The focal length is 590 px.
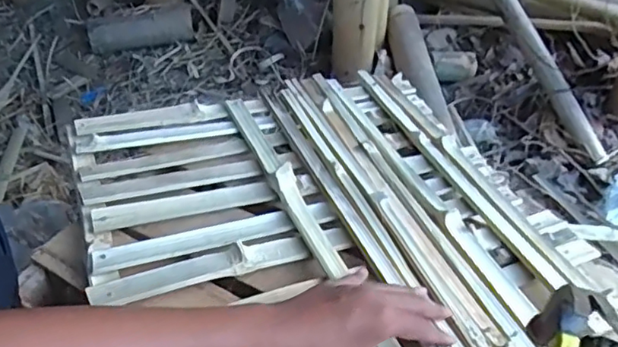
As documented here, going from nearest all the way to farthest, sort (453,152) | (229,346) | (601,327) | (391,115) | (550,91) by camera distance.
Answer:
1. (229,346)
2. (601,327)
3. (453,152)
4. (391,115)
5. (550,91)

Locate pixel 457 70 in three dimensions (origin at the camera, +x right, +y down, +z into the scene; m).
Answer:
(0.308, -0.218, 1.343)

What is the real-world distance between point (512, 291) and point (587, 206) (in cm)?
61.3

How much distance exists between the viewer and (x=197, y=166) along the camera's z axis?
0.736 m

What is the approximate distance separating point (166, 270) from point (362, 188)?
24.8 cm

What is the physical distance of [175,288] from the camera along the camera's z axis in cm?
58.7

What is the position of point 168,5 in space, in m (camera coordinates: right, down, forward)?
(-0.353, -0.414, 1.452)

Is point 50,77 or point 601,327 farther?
point 50,77

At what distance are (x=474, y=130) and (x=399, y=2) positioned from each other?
374mm

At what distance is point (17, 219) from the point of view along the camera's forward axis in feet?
3.046

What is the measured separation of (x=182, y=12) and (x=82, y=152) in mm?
817

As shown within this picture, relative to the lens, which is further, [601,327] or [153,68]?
[153,68]

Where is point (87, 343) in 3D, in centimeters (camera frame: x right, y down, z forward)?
(-15.9, 12.2, 39.4)

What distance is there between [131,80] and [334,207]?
2.719ft

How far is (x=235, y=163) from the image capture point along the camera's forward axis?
2.465ft

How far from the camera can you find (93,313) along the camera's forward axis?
0.420 meters

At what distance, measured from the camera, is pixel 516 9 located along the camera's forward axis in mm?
1305

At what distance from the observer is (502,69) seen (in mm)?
1378

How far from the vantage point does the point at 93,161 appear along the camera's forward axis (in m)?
0.718

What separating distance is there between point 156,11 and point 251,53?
0.849 feet

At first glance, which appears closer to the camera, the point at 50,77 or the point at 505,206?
the point at 505,206

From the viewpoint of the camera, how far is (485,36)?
1.437m

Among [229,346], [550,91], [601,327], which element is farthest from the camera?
[550,91]
